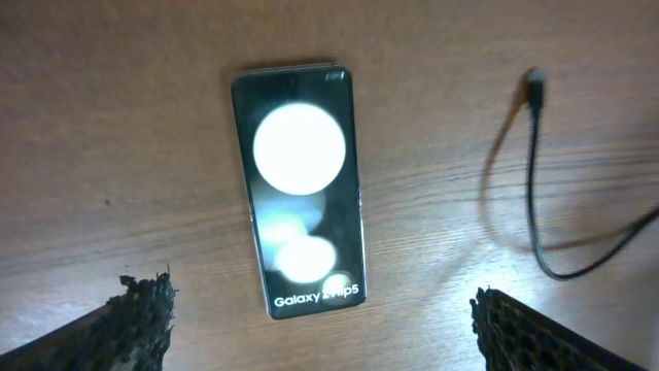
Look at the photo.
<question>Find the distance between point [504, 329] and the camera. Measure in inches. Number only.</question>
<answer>3.3</answer>
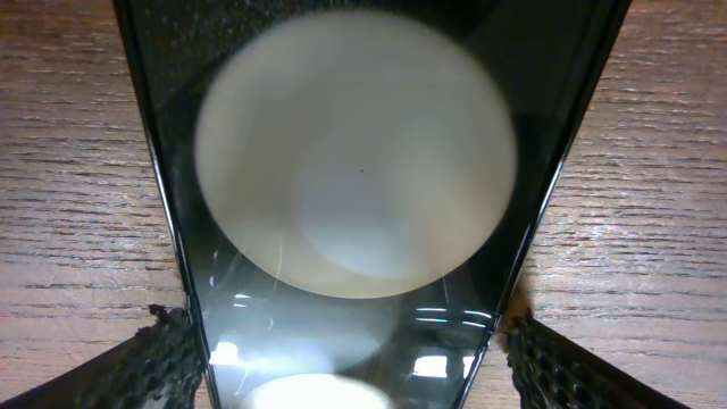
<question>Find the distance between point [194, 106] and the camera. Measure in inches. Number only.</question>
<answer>2.5</answer>
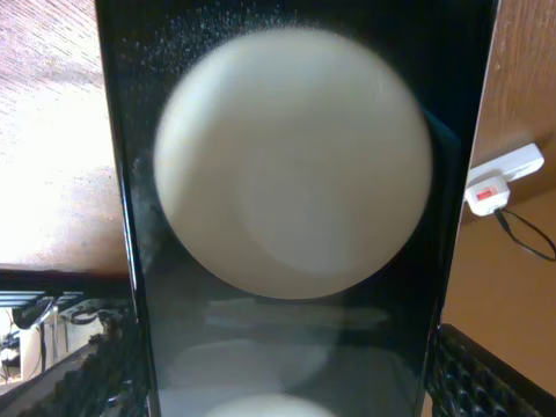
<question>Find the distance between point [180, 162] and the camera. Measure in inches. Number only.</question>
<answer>3.0</answer>
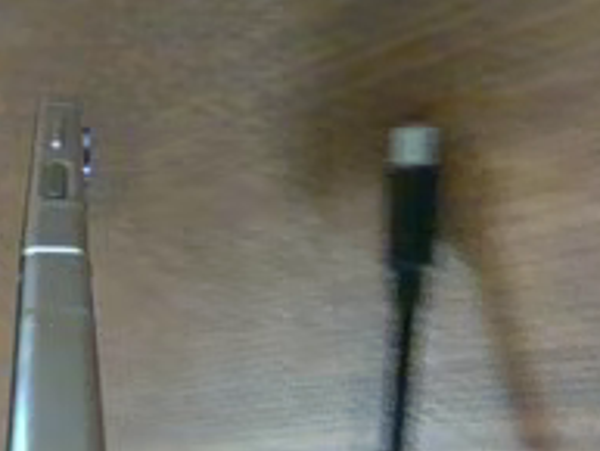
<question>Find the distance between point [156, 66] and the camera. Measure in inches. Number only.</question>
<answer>9.0</answer>
